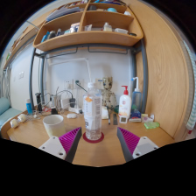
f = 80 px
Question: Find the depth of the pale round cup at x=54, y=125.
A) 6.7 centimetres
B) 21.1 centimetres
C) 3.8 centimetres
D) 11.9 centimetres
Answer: B) 21.1 centimetres

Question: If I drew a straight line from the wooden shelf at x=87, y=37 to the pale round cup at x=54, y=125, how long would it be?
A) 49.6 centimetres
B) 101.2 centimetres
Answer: A) 49.6 centimetres

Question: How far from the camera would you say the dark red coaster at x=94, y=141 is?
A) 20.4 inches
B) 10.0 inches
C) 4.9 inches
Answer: B) 10.0 inches

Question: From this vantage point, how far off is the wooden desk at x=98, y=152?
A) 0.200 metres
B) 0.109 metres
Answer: A) 0.200 metres

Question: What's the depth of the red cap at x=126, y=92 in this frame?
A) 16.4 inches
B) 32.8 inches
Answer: A) 16.4 inches

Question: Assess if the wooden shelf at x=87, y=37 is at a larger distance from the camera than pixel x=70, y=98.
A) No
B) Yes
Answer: A) No

